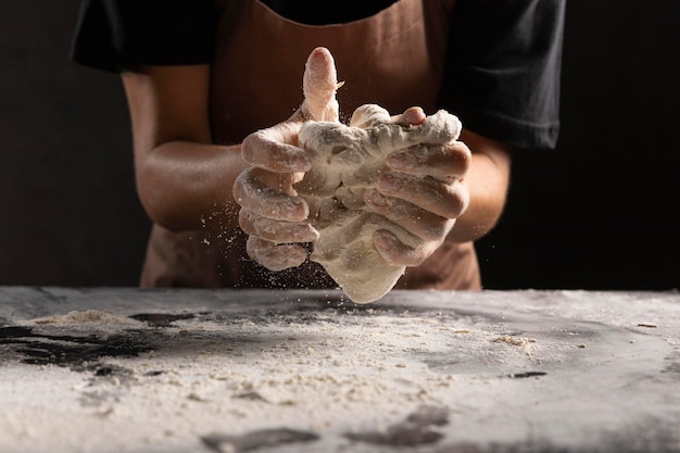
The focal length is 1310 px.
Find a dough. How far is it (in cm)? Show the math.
Pixel: (347, 189)
Edge pixels: (342, 289), (375, 107)
Apparent span = √((375 - 342)² + (289 - 107)²) = 185 px
Actual span ≈ 13.5 cm
Depth = focal length × actual span / apparent span = 1310 × 13.5 / 185 = 95.6 cm
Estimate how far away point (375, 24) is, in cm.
116.8
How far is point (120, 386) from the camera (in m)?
0.82
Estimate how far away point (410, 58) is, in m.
1.20
